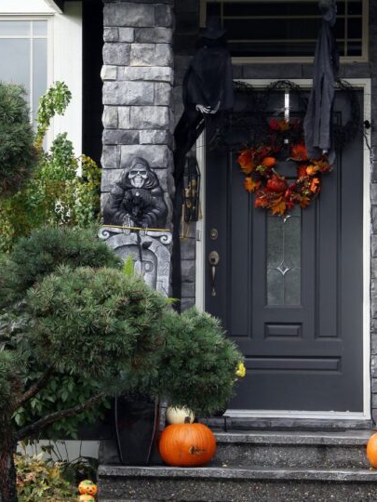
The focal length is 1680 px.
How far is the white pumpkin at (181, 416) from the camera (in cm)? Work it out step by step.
Edges: (165, 415), (193, 413)
Actual span ≈ 17.8 cm
Span in the image = √((193 − 165)² + (415 − 413)²) = 28 px
Distance = focal length × actual span ÷ span in the image = 1680 × 17.8 ÷ 28 = 1068.0 cm
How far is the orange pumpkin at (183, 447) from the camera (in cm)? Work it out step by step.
Edges: (158, 444), (216, 444)
Actual span ≈ 34.8 cm
Span in the image = 216 − 158 = 58 px
Distance = focal length × actual span ÷ span in the image = 1680 × 34.8 ÷ 58 = 1008.0 cm
